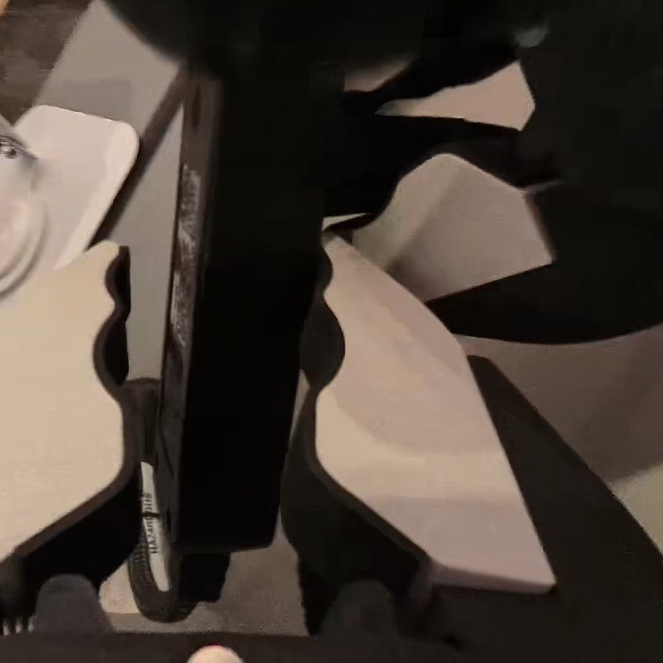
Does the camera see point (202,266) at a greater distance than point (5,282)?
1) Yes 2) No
2
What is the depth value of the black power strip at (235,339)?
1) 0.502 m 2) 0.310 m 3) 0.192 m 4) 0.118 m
4
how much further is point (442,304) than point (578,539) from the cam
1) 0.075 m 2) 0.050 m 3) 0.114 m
2
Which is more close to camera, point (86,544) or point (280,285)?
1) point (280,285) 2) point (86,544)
2
